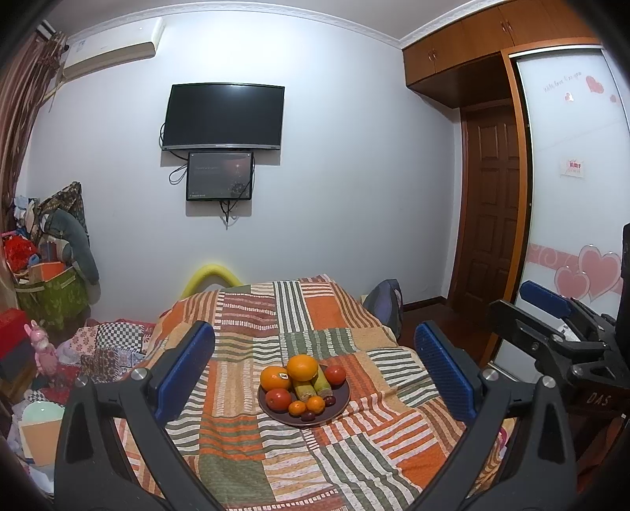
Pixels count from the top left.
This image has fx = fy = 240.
The striped patchwork cloth near (251, 314): less than 37 centimeters from camera?
Answer: No
Is the spot at (458, 287) nearer to the point the photo was taken from than the spot at (265, 230)?
Answer: No
Compared with the spot at (234, 242), is the spot at (245, 394) closer to the camera?
Answer: Yes
